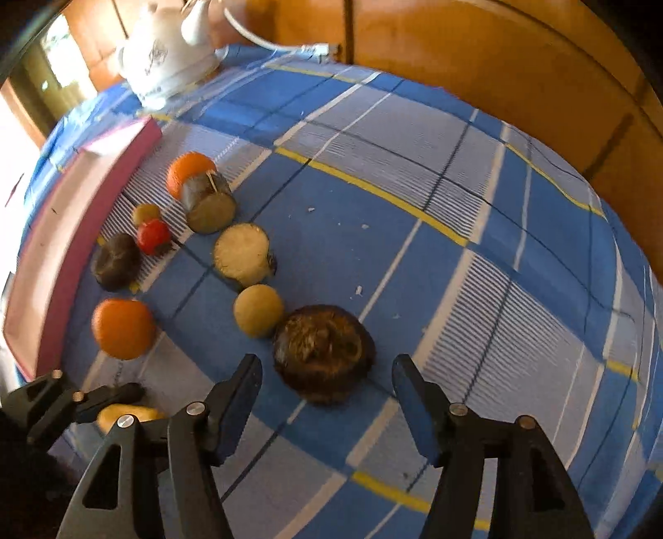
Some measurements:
How far back from point <488, 463> is point <530, 322> along the optical axis? Round it. Tell me briefly.
3 centimeters farther.
How far back from point <108, 323> is point <419, 197> along the optical axis? Round it. Tell me briefly.
7 centimeters farther.
How far back from point <227, 337> is point <455, 240> along the optical axis? Round it. Tell me briefly.
2 centimeters farther.
How far is point <530, 322> away from point <527, 202>? Round it. Tell me briefly.
roughly 11 centimeters
How far is point <419, 197> away from point <108, 323>? Round it. Tell me briefly.
approx 21 centimeters
Tell me the distance from the viewpoint to point <527, 202>. Round it. Answer in a sentence.
I'd say 17 centimeters.
What's the distance between point <227, 337> and point <455, 240>? Round it. Tell me briefly.
approx 15 centimeters
